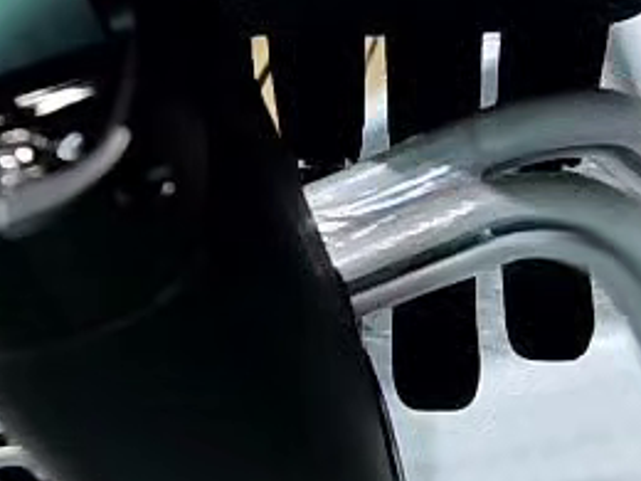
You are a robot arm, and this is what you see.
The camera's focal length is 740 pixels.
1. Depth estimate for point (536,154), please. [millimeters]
Around 87 mm.
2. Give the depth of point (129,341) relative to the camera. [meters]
I'd say 0.06 m.
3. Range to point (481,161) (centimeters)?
Estimated at 9 cm.
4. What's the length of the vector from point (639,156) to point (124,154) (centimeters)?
Best guess: 6 cm.
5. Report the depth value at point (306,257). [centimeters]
Roughly 7 cm from the viewpoint.
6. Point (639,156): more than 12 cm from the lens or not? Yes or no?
no
